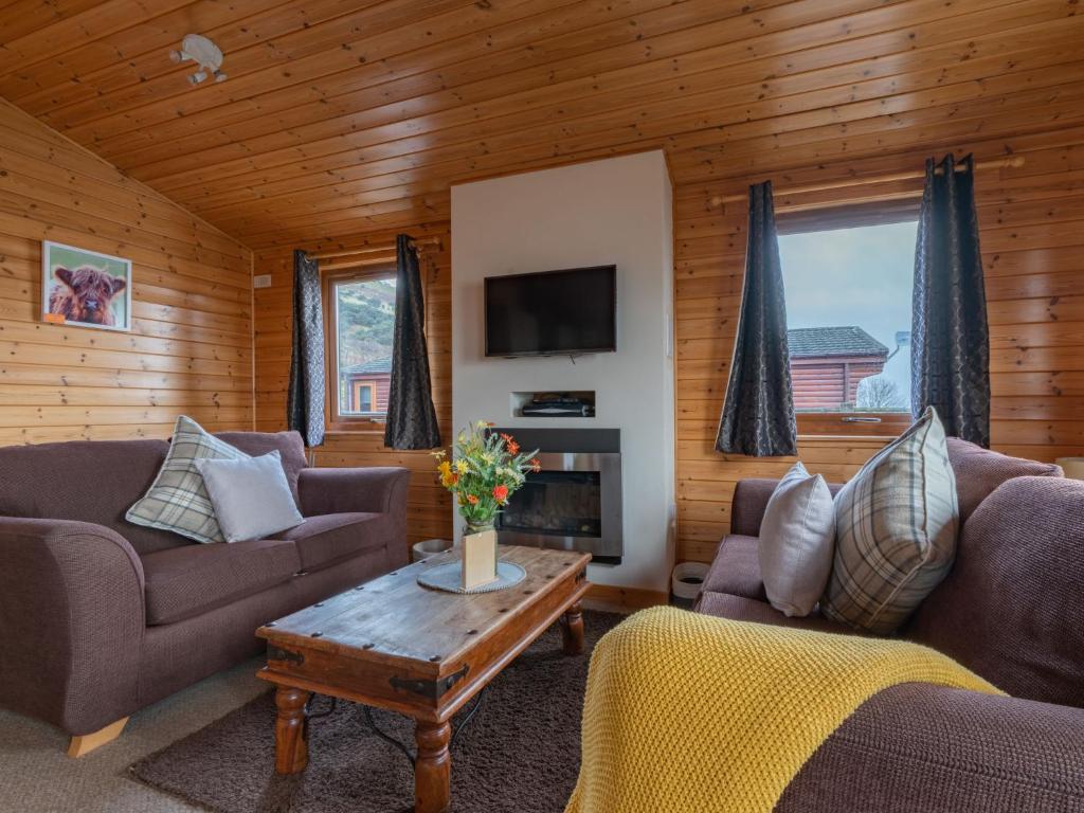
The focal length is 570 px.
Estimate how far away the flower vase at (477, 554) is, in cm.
185.5
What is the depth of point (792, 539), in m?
1.463
